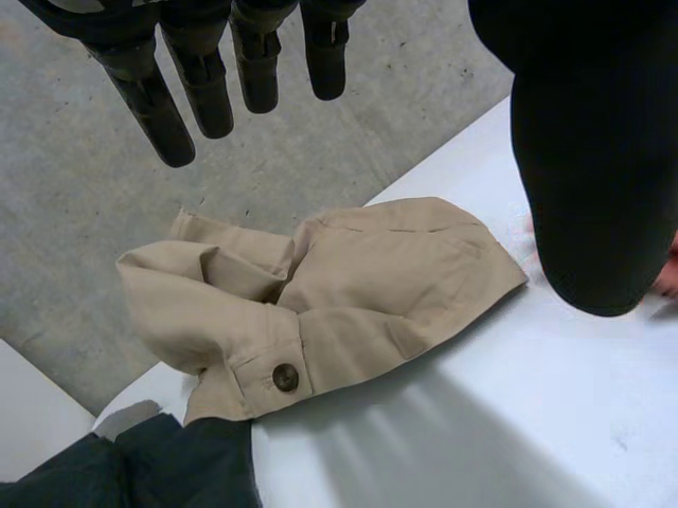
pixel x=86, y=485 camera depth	24.6 cm
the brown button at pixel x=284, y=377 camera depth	26.9 cm
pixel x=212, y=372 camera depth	37.1 cm
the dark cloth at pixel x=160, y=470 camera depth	28.9 cm
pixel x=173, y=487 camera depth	27.3 cm
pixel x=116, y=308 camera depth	58.8 cm
